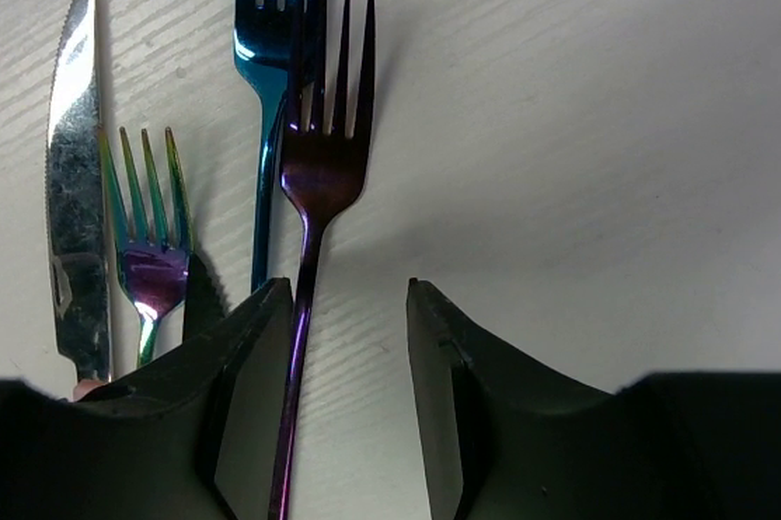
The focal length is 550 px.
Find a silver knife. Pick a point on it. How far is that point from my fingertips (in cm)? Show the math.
Where the fingertips would meet: at (347, 292), depth ≈ 14.9 cm
Silver knife: at (75, 189), depth ≈ 15.8 cm
Forward = object depth − fingertip depth = 15.8 − 14.9 = 0.9 cm
Right of the fingertips ≈ -7.8 cm
Down from the fingertips ≈ -2.8 cm
Straight-line distance = √(forward² + right² + down²) = √(0.9² + (-7.8)² + (-2.8)²) = 8.3 cm
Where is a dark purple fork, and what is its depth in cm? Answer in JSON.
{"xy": [324, 161], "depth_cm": 14.9}
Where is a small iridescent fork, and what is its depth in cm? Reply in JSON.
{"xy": [153, 252], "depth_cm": 16.1}
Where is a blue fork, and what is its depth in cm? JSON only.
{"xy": [272, 7], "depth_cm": 13.9}
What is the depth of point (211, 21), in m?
0.144
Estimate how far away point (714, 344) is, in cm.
15.7
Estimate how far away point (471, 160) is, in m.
0.148
